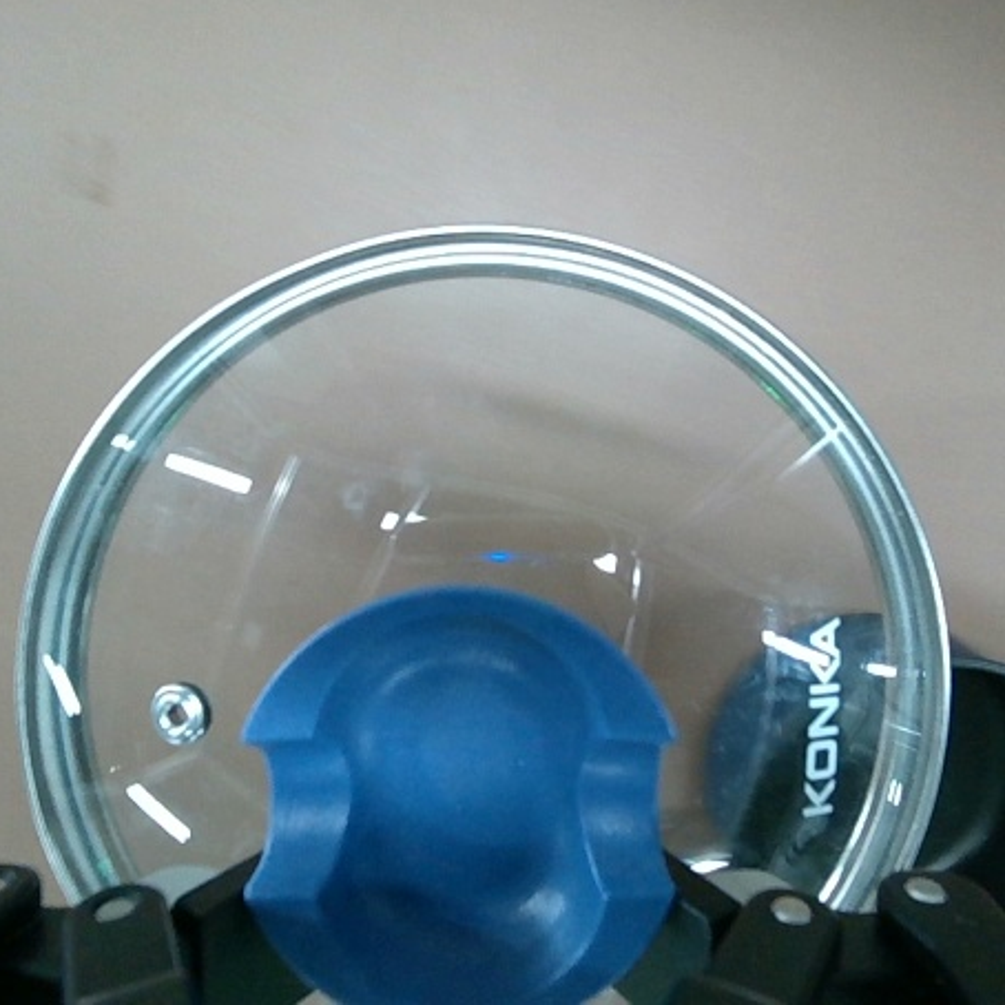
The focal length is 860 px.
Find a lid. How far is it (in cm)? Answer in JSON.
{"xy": [534, 412], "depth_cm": 38.5}
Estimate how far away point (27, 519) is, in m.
0.415
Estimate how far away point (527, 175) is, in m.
0.395
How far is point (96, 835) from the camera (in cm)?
16.4
